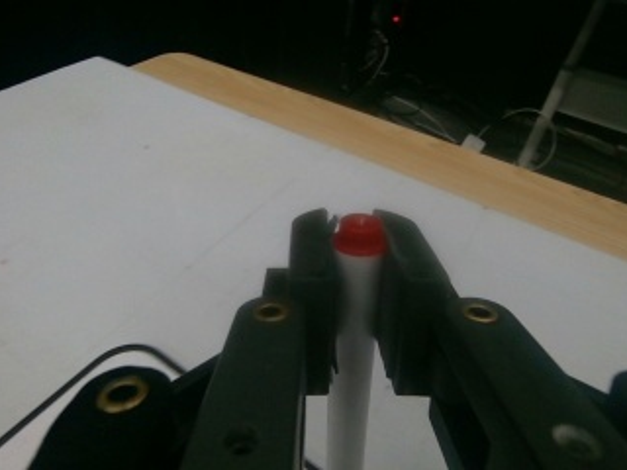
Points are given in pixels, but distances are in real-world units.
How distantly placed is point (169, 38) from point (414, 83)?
98.5cm

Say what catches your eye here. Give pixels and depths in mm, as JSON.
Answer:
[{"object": "white marker", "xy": [349, 390], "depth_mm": 107}]

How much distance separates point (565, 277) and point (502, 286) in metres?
0.041

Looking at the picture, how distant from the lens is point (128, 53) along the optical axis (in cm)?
118.4

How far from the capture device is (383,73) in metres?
1.731

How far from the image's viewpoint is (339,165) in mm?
309

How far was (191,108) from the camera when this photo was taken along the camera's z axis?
35.8 cm

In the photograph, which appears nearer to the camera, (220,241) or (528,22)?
(220,241)

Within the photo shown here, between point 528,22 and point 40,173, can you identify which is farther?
point 528,22

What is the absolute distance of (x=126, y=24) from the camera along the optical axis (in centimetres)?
114.5

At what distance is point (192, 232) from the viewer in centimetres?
25.0

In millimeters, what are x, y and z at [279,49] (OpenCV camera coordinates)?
(-101, -544, 1248)

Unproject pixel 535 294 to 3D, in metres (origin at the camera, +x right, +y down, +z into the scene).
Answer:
(0.120, 0.032, 0.229)

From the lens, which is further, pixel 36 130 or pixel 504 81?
pixel 504 81

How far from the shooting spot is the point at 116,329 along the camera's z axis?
199 mm

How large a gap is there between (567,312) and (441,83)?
1.629 m

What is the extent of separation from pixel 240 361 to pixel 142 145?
290 millimetres

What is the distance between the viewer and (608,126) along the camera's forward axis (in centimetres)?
131.7
